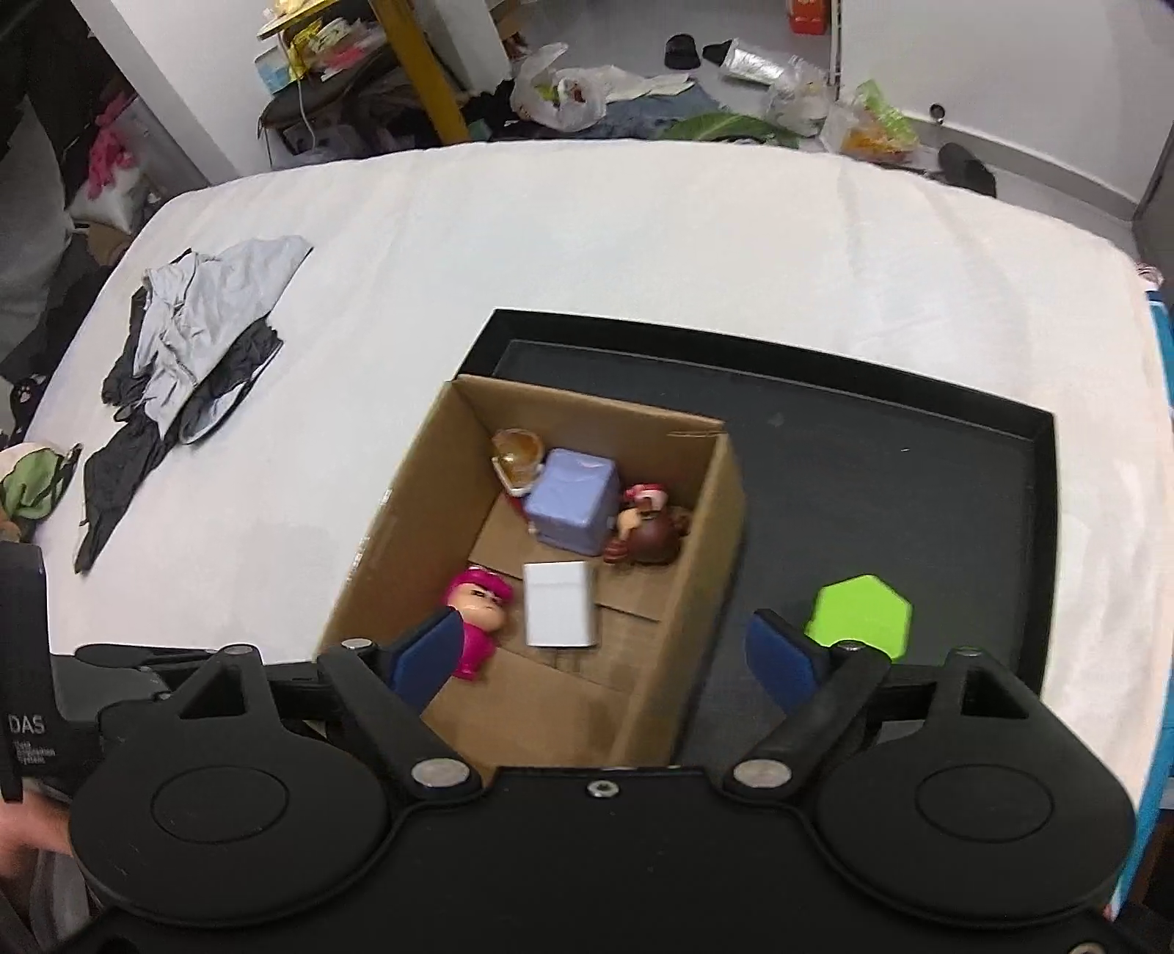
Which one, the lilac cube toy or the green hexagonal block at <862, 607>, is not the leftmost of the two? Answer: the green hexagonal block
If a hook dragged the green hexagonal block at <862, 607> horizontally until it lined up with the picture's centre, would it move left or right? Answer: left
